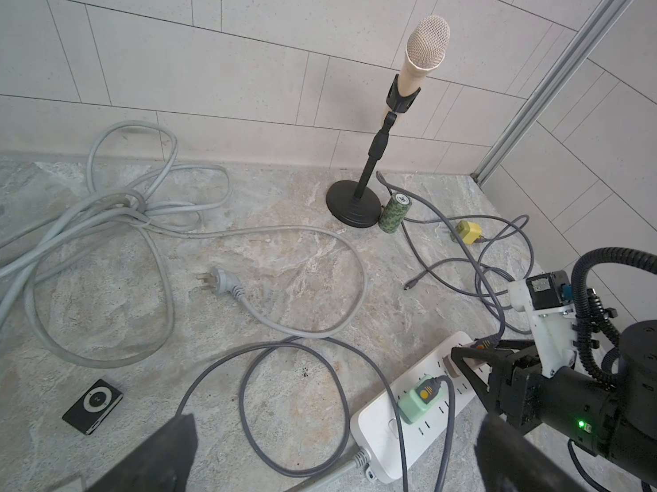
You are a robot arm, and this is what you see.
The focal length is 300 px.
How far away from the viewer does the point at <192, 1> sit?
The depth is 418 mm.
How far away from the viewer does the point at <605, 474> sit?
The depth is 393 mm.
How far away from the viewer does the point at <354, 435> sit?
The depth is 328 mm.
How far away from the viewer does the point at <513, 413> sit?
The depth is 287 mm.
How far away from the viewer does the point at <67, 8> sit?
The depth is 394 mm.
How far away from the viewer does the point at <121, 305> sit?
The depth is 357 mm.
